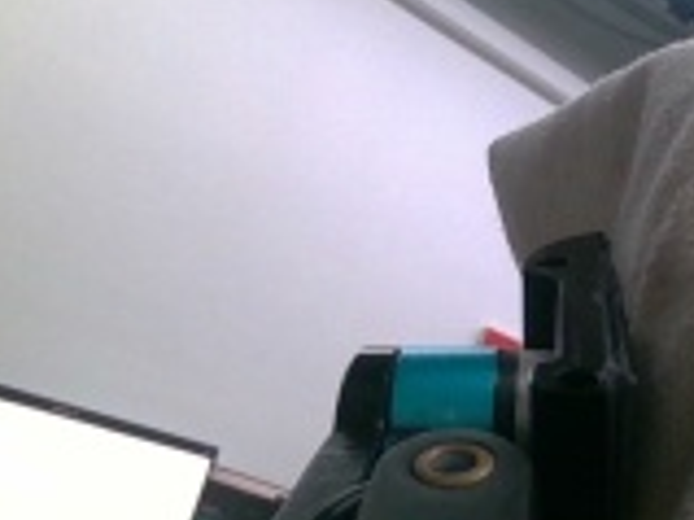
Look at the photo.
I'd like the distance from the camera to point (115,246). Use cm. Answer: 330 cm
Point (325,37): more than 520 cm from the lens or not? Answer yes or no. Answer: no
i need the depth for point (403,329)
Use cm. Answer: 367 cm
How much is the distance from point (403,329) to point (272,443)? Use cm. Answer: 64 cm
